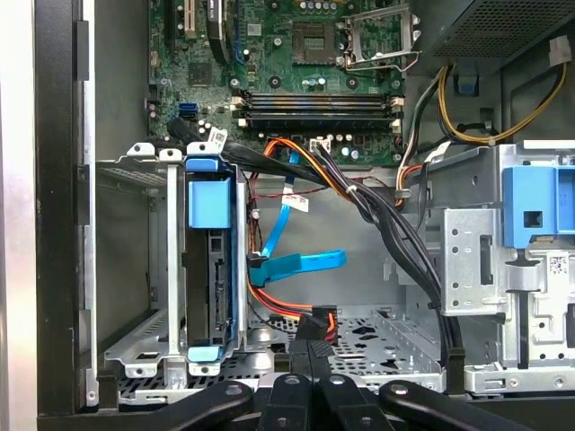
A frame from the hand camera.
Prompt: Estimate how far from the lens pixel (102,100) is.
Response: 9.3 in.

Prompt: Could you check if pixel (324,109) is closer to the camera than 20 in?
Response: Yes.

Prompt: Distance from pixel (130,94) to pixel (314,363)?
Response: 10.4 in.

